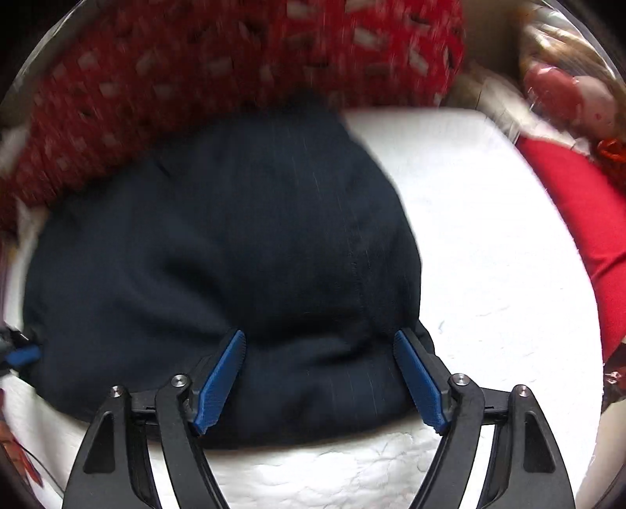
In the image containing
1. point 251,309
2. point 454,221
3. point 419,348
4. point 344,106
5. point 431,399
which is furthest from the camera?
point 344,106

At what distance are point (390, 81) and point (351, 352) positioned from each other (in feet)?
1.132

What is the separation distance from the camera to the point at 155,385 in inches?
4.03

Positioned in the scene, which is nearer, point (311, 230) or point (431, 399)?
point (431, 399)

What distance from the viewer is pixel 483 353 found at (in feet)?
0.401

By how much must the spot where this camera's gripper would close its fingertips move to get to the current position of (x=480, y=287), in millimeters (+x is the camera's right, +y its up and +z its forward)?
(116, 22, 14)

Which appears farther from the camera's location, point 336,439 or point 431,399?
point 336,439

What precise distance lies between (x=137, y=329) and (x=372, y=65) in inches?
14.80

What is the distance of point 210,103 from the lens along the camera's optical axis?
25.4 centimetres

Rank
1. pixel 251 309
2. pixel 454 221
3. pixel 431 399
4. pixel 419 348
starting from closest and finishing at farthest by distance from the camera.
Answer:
1. pixel 431 399
2. pixel 419 348
3. pixel 251 309
4. pixel 454 221

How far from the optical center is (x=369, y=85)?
0.258 meters

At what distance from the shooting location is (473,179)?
0.635 feet

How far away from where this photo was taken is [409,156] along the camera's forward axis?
0.706 ft

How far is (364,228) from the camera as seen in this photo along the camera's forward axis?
114mm

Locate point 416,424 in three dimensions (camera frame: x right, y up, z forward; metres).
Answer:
(0.058, -0.091, 0.109)

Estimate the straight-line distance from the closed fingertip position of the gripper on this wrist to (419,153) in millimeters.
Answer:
210

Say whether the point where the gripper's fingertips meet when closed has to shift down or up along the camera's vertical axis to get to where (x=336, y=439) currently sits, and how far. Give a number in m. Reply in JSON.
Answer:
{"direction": "down", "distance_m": 0.061}

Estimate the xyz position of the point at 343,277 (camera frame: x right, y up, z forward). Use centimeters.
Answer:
(1.2, -0.4, 10.9)

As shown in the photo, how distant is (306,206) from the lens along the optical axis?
0.121 meters

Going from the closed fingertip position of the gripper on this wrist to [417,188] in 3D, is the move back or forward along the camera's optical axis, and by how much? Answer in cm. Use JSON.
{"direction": "forward", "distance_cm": 6.2}

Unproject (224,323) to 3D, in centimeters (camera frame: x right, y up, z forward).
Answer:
(-4.8, -2.9, 11.6)

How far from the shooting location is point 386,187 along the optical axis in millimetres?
133

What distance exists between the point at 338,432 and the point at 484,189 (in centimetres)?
23.9

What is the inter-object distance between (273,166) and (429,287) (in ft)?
0.422

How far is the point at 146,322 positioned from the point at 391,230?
0.468ft

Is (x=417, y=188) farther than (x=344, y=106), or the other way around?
(x=344, y=106)

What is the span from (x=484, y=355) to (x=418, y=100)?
1.145 ft
